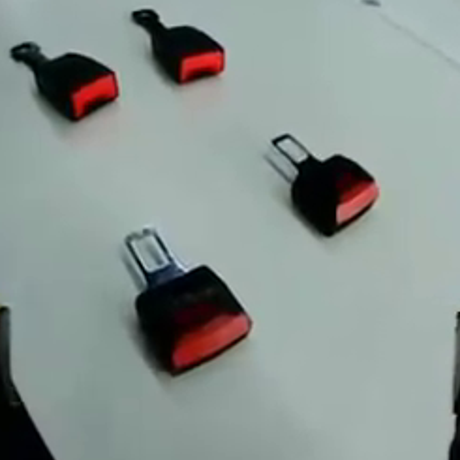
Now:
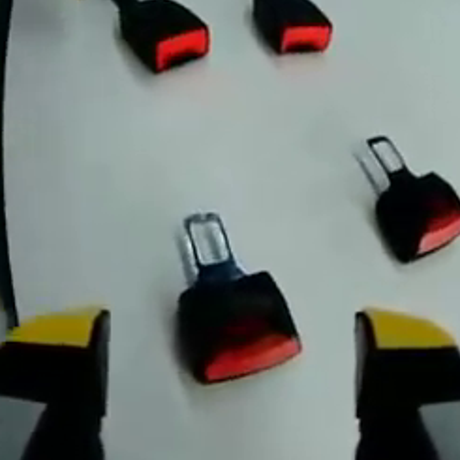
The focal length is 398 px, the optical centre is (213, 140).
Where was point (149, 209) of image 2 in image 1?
[91, 236]
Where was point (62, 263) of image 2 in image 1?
[27, 298]
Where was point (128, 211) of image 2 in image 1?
[74, 242]
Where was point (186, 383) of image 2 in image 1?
[159, 377]
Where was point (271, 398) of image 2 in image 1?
[238, 375]
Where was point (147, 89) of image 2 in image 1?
[69, 136]
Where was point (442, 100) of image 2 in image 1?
[337, 92]
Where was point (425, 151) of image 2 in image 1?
[329, 139]
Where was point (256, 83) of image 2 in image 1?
[164, 112]
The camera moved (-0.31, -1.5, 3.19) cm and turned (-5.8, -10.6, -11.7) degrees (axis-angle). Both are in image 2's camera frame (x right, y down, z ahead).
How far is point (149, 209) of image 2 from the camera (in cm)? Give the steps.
Same point in image 1: (91, 236)
Lens distortion: too large to triangulate
Estimated depth ≈ 21.9 cm
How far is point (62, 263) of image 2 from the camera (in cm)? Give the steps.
Same point in image 1: (27, 298)
Lens distortion: too large to triangulate
Estimated depth ≈ 19.3 cm
